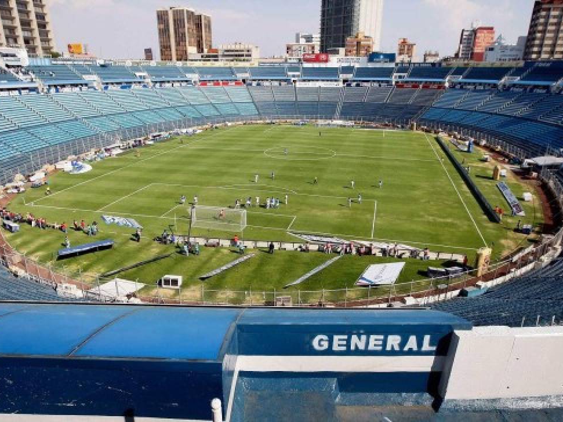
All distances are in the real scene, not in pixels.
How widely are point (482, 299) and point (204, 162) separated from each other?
41610 mm

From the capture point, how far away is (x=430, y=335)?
788 cm

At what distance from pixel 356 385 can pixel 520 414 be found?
114 inches

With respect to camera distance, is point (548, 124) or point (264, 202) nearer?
point (264, 202)

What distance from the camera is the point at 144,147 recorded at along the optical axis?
64.1m

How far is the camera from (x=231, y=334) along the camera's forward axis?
7.29 metres

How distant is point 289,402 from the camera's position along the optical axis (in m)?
7.65

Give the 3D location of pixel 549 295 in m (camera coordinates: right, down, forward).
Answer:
(11.49, 3.65, 17.94)

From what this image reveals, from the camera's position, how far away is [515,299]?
1833cm

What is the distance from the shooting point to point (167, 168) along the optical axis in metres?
51.3

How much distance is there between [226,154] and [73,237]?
30.7 meters

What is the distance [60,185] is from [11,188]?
14.9ft

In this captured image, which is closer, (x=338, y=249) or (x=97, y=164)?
(x=338, y=249)

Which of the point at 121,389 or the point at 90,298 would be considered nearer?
the point at 121,389

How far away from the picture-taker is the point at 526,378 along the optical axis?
7.65 metres

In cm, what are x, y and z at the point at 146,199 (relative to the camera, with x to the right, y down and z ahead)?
(-1316, -110, 4022)

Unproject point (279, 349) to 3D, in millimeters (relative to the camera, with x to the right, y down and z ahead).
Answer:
(-36, 2643, 7926)

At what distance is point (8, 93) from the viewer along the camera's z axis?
2468 inches

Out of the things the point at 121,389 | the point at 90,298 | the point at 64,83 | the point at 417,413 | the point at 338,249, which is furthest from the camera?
the point at 64,83

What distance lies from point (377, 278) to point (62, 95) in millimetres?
67630

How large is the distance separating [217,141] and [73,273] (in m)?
44.8

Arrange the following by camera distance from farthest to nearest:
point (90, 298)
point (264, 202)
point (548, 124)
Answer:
point (548, 124) → point (264, 202) → point (90, 298)

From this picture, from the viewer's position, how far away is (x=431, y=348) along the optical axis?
26.1 feet
